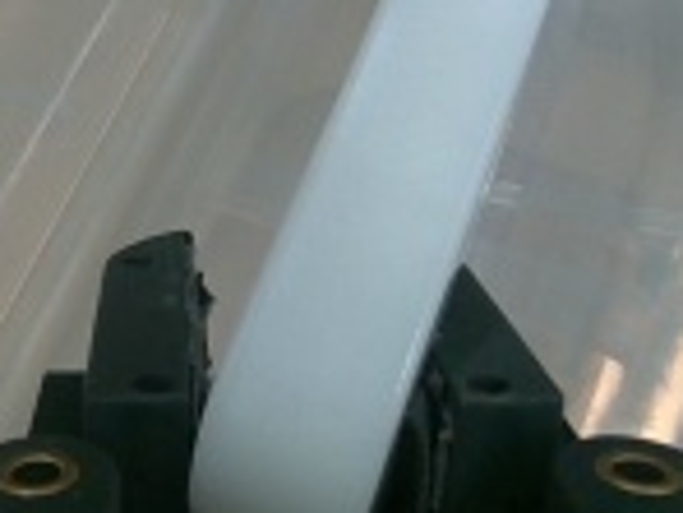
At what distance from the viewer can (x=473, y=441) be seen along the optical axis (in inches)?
3.32

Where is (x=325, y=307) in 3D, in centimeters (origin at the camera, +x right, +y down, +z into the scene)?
(-0.2, 0.5, 9.0)

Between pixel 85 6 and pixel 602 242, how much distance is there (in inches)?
8.26

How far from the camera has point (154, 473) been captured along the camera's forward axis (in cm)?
8.4

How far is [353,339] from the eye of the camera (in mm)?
89

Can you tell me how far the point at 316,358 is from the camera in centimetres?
8.8

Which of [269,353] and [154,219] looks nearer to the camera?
[269,353]

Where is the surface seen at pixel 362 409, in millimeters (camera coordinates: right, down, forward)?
(2, 13, 86)

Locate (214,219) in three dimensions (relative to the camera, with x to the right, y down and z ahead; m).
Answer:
(-0.045, -0.013, 0.352)

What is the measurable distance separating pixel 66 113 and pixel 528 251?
0.172m

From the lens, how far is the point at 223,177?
359 millimetres

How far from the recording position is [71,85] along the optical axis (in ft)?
1.208

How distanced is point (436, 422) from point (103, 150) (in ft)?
0.954

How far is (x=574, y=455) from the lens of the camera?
8.1 cm

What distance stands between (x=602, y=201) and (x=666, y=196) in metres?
0.023

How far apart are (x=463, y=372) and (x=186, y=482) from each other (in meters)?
0.026

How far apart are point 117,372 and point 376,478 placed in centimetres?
2.4

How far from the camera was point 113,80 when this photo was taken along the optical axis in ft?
1.218

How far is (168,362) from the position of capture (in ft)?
0.290
